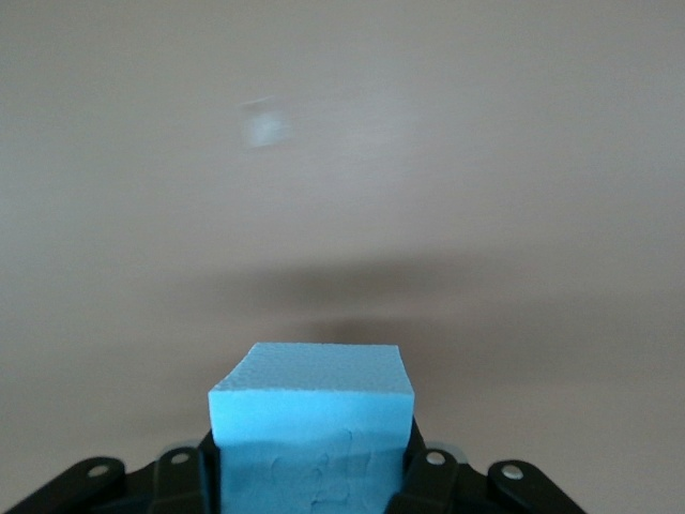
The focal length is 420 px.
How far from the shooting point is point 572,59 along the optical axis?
0.25 meters

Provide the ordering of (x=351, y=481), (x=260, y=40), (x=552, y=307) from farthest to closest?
1. (x=552, y=307)
2. (x=260, y=40)
3. (x=351, y=481)

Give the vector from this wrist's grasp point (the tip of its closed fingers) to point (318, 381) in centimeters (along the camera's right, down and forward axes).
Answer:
(0.2, -2.6, -3.8)

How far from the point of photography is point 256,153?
262 mm

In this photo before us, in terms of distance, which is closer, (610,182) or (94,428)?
(610,182)

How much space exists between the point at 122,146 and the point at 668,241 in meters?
0.35

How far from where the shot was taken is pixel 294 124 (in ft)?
0.85

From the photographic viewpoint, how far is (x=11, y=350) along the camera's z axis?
284 millimetres

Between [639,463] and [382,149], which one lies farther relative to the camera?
[639,463]

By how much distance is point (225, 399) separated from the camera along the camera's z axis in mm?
119

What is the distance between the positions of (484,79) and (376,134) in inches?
2.88

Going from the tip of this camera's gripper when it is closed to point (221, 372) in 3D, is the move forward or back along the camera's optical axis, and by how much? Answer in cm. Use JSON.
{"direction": "forward", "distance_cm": 11.7}

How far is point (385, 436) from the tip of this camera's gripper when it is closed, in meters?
0.05

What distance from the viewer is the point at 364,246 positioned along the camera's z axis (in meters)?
0.27

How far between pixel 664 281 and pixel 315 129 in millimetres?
245

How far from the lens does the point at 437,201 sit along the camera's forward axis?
26.3 cm

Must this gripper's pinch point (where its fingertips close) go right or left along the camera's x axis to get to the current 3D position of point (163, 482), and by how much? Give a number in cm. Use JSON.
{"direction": "left", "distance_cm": 3.5}

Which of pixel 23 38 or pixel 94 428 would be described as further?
pixel 94 428

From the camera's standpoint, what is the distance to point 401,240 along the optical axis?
0.876 feet

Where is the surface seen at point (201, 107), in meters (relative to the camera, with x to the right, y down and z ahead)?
(-0.090, -0.096, 0.258)

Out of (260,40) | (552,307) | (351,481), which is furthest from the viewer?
(552,307)

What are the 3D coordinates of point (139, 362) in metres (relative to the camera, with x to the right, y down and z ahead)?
(-0.141, 0.069, 0.282)

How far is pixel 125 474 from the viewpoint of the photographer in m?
0.11

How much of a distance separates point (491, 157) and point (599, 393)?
175 millimetres

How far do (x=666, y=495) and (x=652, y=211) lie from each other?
0.20 metres

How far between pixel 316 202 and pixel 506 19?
0.520ft

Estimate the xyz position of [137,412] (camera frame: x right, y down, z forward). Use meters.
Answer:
(-0.145, 0.105, 0.287)
